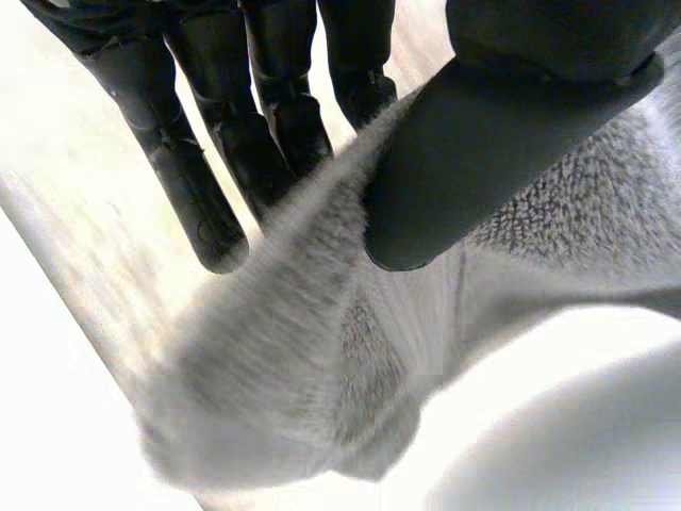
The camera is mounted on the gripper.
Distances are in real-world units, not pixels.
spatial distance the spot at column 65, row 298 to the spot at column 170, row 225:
17.4 cm.
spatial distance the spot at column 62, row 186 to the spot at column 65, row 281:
12.8 cm.
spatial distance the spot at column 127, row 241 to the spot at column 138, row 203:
5.3 cm.
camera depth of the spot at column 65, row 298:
56.2 cm.
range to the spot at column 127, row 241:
56.5 cm.
